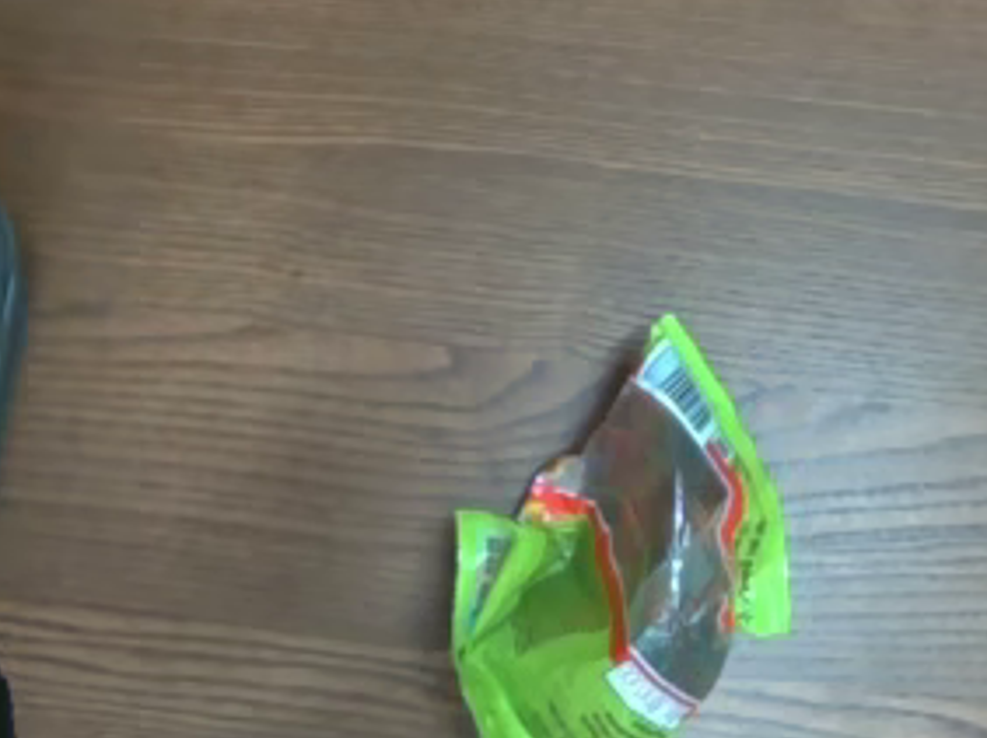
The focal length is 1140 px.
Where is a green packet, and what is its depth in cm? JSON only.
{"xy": [614, 582], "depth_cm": 40.8}
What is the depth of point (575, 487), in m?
0.443
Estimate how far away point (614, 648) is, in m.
0.397
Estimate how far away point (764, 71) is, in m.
0.523
